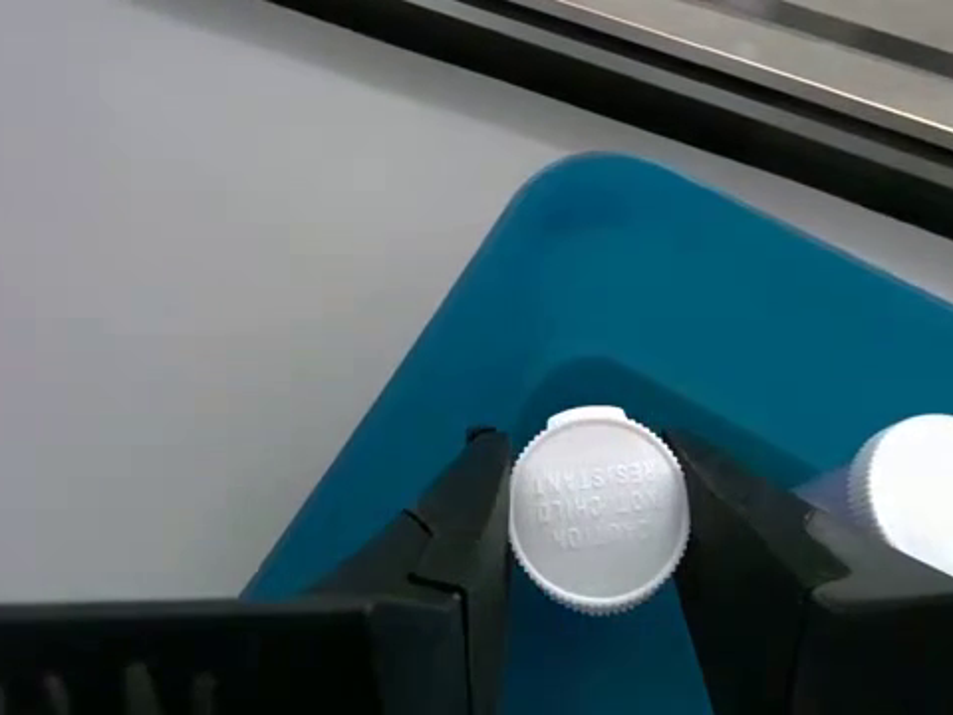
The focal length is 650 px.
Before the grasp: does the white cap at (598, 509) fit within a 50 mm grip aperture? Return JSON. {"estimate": true}
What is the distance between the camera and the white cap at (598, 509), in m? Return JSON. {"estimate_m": 0.09}
